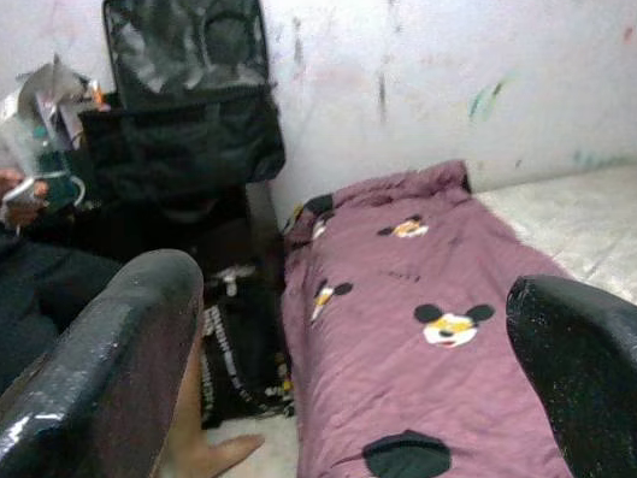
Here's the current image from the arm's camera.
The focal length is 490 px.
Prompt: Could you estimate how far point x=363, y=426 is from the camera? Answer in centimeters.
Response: Depth: 64.8 centimeters.

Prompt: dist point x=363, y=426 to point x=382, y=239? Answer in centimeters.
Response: Close to 64.7 centimeters.

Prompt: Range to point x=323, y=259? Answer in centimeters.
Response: Approximately 122.9 centimeters.

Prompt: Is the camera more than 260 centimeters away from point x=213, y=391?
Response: No

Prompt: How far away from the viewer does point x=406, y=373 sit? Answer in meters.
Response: Roughly 0.726 meters.

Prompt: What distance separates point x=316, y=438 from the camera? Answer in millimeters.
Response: 677 millimeters from the camera.

